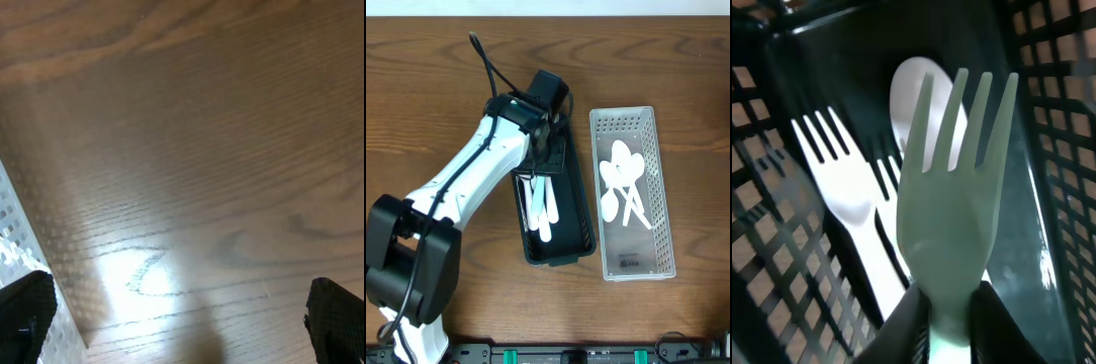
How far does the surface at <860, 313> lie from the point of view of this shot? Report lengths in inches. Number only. 7.6
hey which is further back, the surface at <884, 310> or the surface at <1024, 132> surface at <884, 310>
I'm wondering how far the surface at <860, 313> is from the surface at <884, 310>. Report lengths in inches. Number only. 0.5
